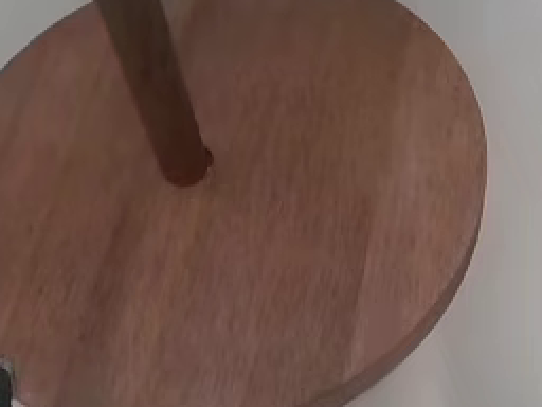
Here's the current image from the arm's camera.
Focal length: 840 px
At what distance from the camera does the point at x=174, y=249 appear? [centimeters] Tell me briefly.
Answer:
Around 19.2cm.
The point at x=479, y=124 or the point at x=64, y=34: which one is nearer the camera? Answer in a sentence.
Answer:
It's the point at x=479, y=124.
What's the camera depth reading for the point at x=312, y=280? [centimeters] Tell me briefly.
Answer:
Looks like 18.1cm.
